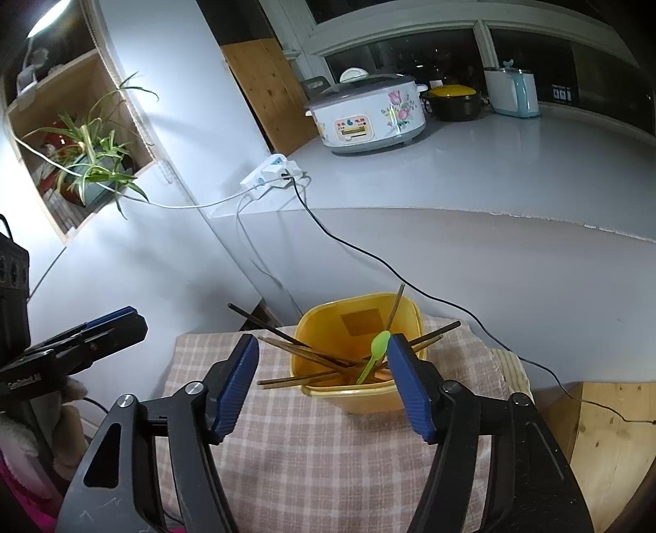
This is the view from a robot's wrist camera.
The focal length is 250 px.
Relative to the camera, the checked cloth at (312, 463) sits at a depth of 0.28 m.
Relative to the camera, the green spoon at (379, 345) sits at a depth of 0.24 m.
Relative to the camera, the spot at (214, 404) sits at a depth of 0.07 m.
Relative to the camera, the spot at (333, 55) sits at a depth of 0.77 m.
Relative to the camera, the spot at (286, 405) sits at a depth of 0.36 m.
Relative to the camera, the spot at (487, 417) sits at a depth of 0.06 m.
